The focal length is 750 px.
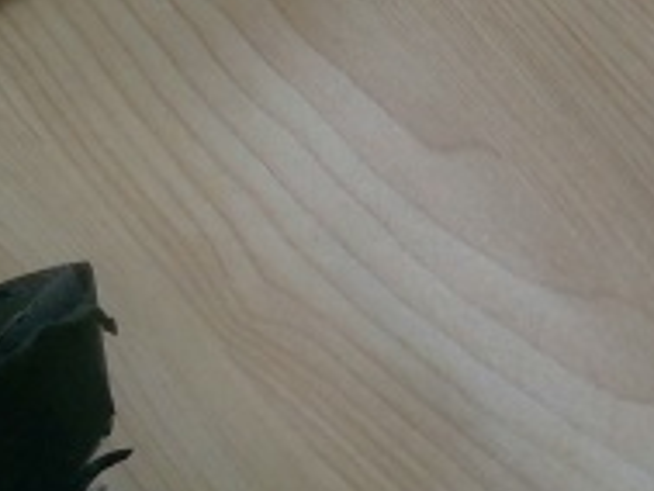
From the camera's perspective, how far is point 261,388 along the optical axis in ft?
0.589

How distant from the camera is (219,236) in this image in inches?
7.32

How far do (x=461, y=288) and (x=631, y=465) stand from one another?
0.061 metres

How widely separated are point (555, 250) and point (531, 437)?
0.155ft

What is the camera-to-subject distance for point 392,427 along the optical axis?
178 millimetres

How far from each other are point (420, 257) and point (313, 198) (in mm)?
30

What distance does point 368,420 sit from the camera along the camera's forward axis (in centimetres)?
17.9

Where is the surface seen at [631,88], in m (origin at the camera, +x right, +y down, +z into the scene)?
(0.083, -0.043, 0.197)

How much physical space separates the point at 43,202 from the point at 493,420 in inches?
4.70

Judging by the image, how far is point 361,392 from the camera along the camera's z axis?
0.180m

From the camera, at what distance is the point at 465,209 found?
0.189 m

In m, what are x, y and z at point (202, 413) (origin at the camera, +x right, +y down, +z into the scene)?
(-0.028, 0.039, 0.178)

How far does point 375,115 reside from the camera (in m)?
0.193

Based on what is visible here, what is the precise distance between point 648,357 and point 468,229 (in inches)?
2.22

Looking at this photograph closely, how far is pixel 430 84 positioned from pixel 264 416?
0.093 metres

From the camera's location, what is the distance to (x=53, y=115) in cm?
19.0

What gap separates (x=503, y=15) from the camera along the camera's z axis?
199 millimetres

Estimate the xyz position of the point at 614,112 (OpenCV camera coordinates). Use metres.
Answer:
(0.078, -0.036, 0.195)
